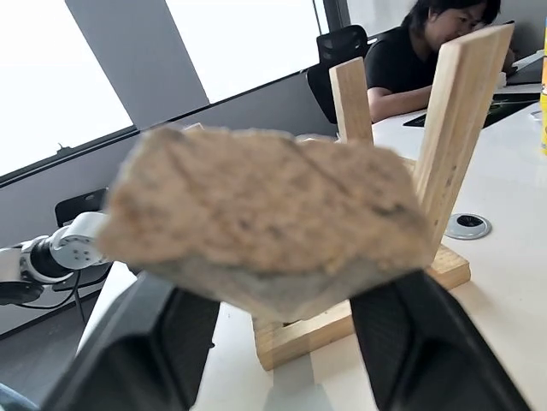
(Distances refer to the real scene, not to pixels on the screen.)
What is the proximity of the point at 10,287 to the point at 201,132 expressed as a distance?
0.484m

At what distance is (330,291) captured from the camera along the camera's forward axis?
0.065 m

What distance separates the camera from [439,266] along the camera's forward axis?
10.81 inches

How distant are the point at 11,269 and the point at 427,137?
52.8cm

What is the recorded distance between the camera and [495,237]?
0.321 m

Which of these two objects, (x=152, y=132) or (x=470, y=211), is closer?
(x=152, y=132)

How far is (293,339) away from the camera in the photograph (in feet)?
0.838

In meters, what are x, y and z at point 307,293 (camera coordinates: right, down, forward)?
(0.007, 0.018, 0.062)

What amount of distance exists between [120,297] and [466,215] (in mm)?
430

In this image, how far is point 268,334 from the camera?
0.887 feet

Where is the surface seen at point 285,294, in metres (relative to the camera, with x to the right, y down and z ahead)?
(0.002, 0.018, 0.061)

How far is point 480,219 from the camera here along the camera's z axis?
0.350 metres

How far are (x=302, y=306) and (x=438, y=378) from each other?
3.3cm

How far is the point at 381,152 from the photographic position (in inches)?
2.40

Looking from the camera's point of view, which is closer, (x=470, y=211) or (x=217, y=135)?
(x=217, y=135)

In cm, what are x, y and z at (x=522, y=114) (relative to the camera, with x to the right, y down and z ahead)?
(58.4, -24.8, 60.7)

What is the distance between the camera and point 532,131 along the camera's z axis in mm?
523

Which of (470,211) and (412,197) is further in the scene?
(470,211)

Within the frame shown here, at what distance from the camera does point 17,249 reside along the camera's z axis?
37.6cm

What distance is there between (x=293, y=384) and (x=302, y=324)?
0.052m

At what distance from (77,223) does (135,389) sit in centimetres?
35.6
